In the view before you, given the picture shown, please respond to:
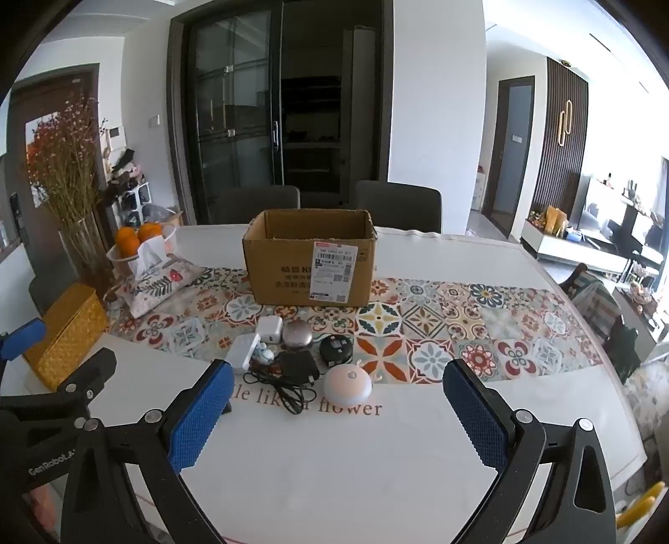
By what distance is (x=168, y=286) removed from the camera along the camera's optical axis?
0.508 m

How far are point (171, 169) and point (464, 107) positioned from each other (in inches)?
82.10

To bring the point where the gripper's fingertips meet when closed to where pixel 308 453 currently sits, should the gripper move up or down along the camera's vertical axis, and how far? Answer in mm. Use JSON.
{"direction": "down", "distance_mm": 176}

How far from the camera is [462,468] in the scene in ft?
0.822

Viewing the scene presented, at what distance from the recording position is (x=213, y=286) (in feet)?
1.866

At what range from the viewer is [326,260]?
0.441 meters

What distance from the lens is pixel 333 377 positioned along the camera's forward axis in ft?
1.135

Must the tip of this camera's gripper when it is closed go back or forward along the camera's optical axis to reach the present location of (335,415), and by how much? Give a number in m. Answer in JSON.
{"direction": "forward", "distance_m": 0.199}

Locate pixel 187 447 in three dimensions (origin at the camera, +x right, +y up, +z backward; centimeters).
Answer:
(-5.1, -5.3, -6.3)

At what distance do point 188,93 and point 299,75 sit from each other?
160.2 cm

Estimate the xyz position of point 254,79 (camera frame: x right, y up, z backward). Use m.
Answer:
(-0.556, 1.385, -1.225)

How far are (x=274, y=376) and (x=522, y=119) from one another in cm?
417.7

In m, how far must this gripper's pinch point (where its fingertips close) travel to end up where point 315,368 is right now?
0.250

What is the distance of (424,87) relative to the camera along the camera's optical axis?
112.0cm

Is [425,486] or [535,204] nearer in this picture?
[425,486]

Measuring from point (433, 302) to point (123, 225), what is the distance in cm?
233.1

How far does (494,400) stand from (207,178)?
210.6 cm

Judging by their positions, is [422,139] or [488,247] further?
[422,139]

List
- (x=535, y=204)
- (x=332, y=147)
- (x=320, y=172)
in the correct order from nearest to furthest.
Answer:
(x=535, y=204) → (x=332, y=147) → (x=320, y=172)

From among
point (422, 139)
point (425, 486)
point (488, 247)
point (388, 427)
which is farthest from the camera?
point (422, 139)

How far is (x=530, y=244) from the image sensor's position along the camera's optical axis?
2.118 m

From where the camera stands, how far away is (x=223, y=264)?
648mm

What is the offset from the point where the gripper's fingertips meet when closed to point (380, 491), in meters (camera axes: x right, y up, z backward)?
(0.050, -0.210, -0.109)

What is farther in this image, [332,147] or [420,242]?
[332,147]

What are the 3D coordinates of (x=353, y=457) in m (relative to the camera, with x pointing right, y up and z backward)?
(0.020, -0.216, -0.279)

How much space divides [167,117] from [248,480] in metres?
2.135

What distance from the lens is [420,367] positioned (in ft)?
1.291
